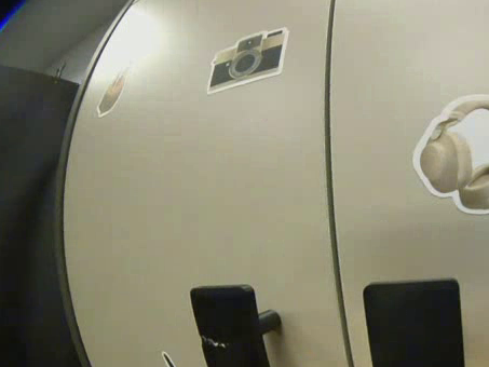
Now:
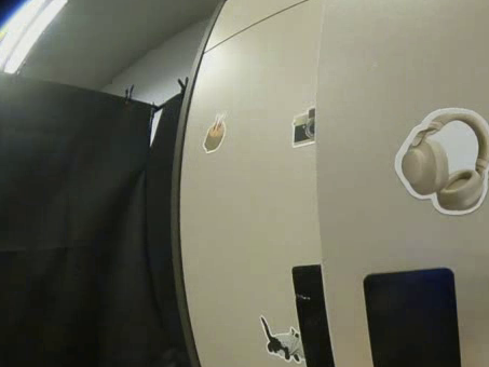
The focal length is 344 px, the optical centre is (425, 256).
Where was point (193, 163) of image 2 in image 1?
[86, 132]
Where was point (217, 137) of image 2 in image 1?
[113, 96]
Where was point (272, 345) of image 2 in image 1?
out of view
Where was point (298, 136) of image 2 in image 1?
[220, 77]
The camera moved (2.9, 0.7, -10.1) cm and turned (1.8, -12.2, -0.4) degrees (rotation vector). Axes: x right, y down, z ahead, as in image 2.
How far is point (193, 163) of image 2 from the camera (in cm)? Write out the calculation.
Match in image 1: (86, 132)
Lens distortion: too large to triangulate
Depth by eye: about 32.7 cm
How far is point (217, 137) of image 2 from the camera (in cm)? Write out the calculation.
Match in image 1: (113, 96)
Lens distortion: too large to triangulate
Depth by eye: about 31.2 cm
